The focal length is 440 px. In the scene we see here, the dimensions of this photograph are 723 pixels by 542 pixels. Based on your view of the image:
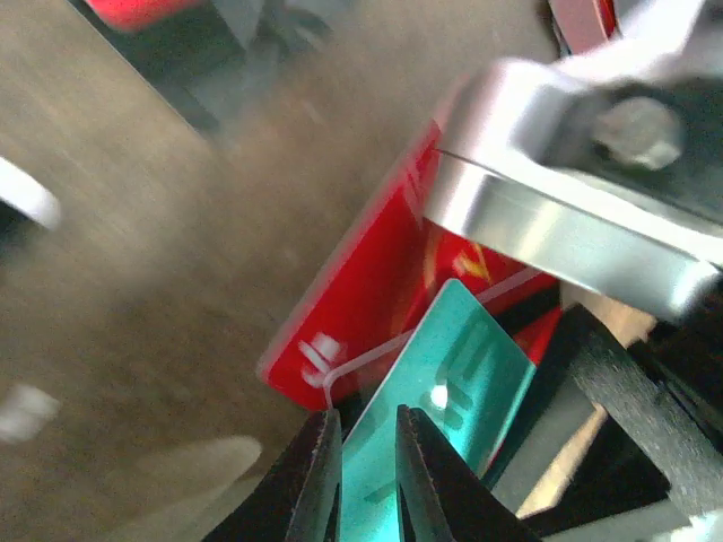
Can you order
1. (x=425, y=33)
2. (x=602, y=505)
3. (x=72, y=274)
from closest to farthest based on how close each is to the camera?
1. (x=72, y=274)
2. (x=425, y=33)
3. (x=602, y=505)

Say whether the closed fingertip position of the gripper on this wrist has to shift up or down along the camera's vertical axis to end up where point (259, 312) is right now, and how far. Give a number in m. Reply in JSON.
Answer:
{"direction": "up", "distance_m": 0.028}

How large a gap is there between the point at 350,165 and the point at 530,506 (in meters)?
0.139

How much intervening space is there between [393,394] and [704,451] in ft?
0.266

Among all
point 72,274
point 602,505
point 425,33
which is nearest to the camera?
point 72,274

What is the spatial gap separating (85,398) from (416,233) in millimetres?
71

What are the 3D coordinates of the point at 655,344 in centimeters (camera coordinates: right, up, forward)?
(7.6, -1.8, 11.4)

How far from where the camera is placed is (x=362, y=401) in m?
0.099

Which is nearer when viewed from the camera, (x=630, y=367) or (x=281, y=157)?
(x=281, y=157)

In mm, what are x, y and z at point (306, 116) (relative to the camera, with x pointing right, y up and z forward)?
(-11, 29, 82)

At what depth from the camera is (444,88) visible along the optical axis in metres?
0.101

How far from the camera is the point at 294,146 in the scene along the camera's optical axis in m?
0.082

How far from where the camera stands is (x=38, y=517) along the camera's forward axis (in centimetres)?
6.7

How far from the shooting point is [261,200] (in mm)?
79

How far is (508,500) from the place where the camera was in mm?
119

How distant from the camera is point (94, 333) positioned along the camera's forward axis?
67 millimetres

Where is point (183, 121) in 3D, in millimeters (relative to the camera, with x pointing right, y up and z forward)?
(-29, 24, 70)

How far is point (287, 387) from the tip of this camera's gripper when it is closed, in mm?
21

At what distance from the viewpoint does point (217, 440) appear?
0.082 meters

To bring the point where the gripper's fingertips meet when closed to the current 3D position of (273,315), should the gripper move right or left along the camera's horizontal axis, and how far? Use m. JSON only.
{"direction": "left", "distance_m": 0.018}

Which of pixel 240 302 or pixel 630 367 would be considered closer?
pixel 240 302

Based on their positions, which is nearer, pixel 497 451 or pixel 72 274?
pixel 72 274

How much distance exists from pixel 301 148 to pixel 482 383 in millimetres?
81

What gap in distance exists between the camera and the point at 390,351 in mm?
104

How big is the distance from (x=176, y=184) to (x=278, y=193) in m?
0.018

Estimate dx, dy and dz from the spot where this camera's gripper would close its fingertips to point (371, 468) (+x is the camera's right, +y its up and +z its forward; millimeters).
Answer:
(1, -9, 6)
